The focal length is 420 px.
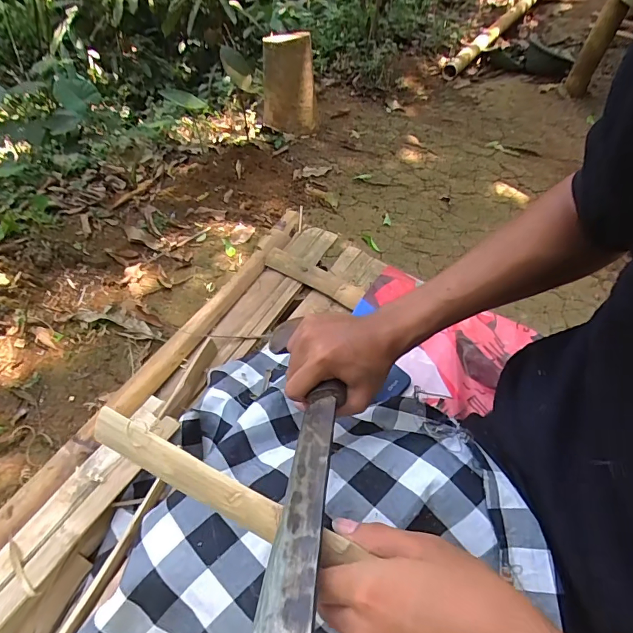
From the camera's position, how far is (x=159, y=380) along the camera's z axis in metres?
0.534

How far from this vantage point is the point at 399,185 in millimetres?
1581

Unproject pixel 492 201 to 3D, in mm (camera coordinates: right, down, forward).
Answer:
(638, -416, 1521)

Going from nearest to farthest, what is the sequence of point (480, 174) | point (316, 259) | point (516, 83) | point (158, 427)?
point (158, 427), point (316, 259), point (480, 174), point (516, 83)

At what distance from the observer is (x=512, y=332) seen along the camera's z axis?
0.603m

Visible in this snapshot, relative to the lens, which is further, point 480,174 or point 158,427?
point 480,174

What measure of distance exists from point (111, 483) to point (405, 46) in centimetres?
235.1

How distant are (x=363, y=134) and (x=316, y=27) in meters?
1.116

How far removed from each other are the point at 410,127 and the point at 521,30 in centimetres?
100.2

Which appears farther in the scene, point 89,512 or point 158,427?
point 158,427

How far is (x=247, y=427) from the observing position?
0.413 meters

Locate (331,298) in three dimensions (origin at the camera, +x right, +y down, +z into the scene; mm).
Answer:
(22, -28, 631)

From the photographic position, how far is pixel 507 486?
347mm

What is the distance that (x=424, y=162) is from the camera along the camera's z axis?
1.660 m

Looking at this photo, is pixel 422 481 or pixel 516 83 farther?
pixel 516 83

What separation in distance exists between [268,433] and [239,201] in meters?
1.214

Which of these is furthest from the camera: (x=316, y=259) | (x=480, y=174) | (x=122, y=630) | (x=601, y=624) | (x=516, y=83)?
(x=516, y=83)

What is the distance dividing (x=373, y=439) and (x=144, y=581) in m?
0.218

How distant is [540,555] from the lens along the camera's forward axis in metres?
0.328

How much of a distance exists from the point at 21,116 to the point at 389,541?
6.824 feet

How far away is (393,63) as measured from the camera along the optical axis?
2018 mm

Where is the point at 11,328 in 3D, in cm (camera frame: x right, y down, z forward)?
(-79.5, 3.2, 109.4)

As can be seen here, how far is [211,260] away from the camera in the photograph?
1306mm
